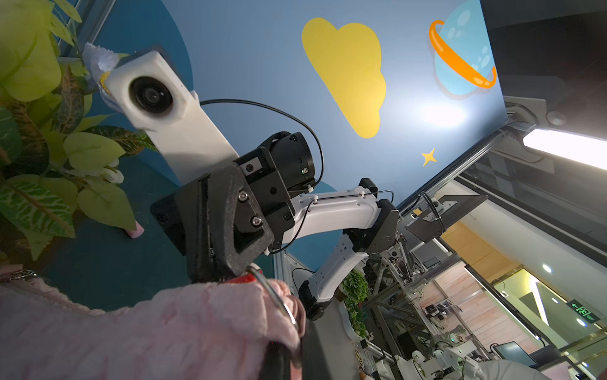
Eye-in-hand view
For this image, determine the depth of the surface at (76, 76). Use cm.
=> 22.7 centimeters
Find the depth of the surface at (219, 67). Use cm.
=> 53.1 centimeters
What's the z-distance of the surface at (298, 328) from the camera in cm?
=> 8.6 centimeters
Is the surface at (294, 22) nearer than 30 centimeters to the camera or not? (yes/no)
=> no
The surface at (427, 212) is how far from the camera in cm?
=> 71.3 centimeters
From the camera, how far is the surface at (220, 195) in cm?
=> 13.1 centimeters
Does the gap between the lens and the surface at (246, 56) exceed 30 centimeters? (yes/no)
=> yes
